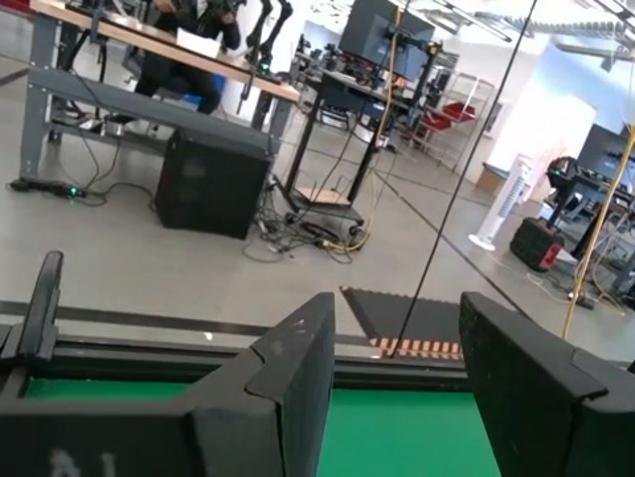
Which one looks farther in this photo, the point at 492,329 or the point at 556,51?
the point at 556,51

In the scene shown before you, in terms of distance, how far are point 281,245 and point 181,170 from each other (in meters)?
0.711

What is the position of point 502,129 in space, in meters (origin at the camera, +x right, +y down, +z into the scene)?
(2.350, -1.391, 5.263)

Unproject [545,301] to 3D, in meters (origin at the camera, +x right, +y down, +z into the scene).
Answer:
(1.837, 0.506, 3.281)

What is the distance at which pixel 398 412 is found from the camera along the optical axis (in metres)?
0.345

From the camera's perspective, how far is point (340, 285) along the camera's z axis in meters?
2.407

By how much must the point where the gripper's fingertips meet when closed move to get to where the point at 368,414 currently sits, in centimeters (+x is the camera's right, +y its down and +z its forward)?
(2.0, 11.7, 22.4)

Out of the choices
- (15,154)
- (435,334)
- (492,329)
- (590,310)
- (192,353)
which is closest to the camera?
(492,329)

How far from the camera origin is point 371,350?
193.4cm

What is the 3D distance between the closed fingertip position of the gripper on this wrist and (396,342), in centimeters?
203.2

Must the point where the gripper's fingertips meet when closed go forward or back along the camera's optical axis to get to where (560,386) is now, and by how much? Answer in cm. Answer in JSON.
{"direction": "back", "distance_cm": 4.9}

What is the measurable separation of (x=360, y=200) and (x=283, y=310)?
2114 millimetres

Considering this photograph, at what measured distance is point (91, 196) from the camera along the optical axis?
2.362m

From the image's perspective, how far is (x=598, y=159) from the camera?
4.073m

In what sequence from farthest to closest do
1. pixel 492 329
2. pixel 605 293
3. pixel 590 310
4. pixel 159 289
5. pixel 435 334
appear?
1. pixel 605 293
2. pixel 590 310
3. pixel 435 334
4. pixel 159 289
5. pixel 492 329

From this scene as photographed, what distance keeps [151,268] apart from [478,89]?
4787mm

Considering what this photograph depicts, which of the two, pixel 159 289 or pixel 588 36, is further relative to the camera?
pixel 588 36

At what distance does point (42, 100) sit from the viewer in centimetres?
231.5

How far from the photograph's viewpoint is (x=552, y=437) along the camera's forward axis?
6.2cm

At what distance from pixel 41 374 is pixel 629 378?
302 mm

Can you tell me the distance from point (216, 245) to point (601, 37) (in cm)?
492.6

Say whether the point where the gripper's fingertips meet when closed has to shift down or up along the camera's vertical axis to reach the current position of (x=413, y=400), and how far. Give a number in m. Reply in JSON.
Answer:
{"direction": "down", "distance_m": 0.121}

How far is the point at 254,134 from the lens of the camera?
2492 millimetres

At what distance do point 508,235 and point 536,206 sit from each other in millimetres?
717

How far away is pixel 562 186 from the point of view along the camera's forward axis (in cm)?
430.8

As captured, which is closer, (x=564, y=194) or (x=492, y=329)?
(x=492, y=329)

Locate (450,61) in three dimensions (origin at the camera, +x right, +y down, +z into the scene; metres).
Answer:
(1.744, -2.315, 5.479)
